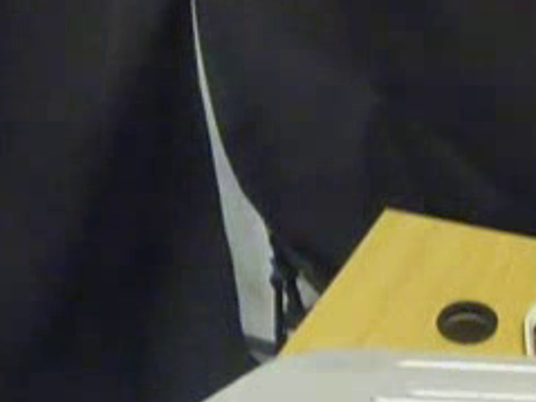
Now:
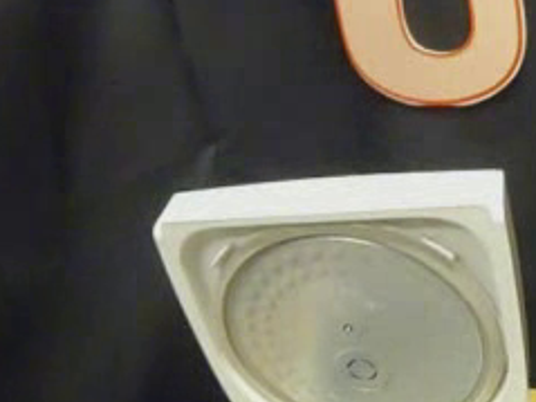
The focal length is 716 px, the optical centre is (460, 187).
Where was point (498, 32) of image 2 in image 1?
out of view
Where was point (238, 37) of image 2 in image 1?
out of view
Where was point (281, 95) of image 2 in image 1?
out of view
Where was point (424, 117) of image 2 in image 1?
out of view
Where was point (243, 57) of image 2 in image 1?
out of view
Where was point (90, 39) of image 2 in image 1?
out of view
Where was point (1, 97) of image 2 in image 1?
out of view
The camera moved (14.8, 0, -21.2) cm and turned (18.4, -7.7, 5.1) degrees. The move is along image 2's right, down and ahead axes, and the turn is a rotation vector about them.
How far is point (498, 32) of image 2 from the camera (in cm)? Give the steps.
Same point in image 1: out of view, so can't triangulate
Depth by eye ≈ 86.9 cm
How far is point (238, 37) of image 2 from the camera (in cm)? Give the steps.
Same point in image 1: out of view, so can't triangulate
Depth by eye ≈ 110.0 cm
